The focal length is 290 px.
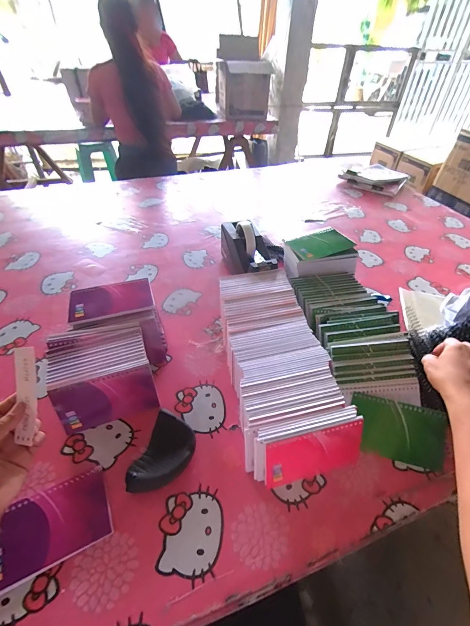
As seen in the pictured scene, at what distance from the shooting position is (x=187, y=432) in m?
0.396

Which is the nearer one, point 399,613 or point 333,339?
point 333,339

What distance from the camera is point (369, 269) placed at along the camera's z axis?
724mm

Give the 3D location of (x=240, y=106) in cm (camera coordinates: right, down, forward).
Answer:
(3.6, -132.4, 186.2)

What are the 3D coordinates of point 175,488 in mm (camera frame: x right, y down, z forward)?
(-75, 223, 369)

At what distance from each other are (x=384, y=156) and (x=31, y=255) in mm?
2461

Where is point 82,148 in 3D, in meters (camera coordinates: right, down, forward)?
(-1.208, -1.300, 2.306)

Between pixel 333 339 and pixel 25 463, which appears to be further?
pixel 333 339

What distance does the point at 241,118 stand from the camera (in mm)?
1915

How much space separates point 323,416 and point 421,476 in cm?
16.3

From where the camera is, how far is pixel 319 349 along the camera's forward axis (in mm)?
435

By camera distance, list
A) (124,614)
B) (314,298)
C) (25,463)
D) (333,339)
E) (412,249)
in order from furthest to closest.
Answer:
(412,249) → (314,298) → (333,339) → (25,463) → (124,614)

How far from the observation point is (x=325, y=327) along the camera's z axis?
0.488 metres

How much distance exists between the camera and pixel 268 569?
1.045 ft

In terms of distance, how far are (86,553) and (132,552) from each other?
50 millimetres

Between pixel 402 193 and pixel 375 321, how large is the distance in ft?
2.694

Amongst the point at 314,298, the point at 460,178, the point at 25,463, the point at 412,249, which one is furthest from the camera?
the point at 460,178

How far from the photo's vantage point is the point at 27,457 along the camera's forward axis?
342 millimetres

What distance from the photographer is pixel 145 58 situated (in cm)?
134.6

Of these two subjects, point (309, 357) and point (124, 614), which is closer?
point (124, 614)

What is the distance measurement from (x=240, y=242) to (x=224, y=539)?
1.683 ft

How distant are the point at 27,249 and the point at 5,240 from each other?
10.7cm

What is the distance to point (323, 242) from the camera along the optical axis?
0.594m
